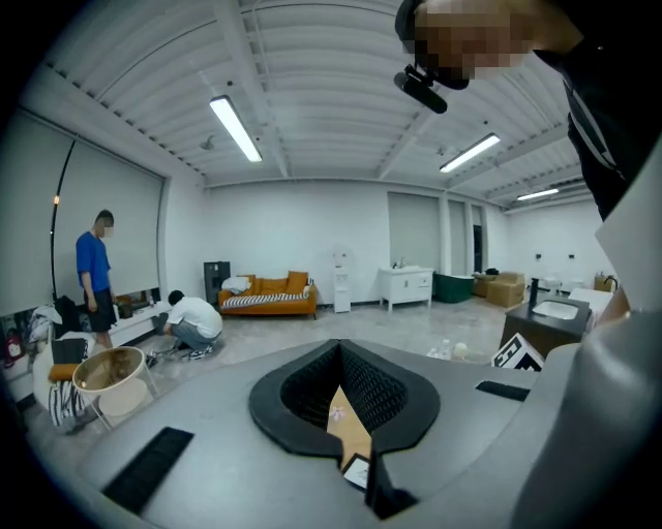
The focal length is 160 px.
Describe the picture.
A wide-angle view of a bright white room with furniture along the walls, people around, and a grey surface with a black-rimmed opening in the foreground.

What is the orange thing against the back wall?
A sofa

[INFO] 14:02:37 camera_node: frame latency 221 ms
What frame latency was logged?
221 ms

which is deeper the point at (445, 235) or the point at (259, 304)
The point at (445, 235).

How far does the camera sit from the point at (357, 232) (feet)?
10.4 feet.

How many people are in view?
Three people

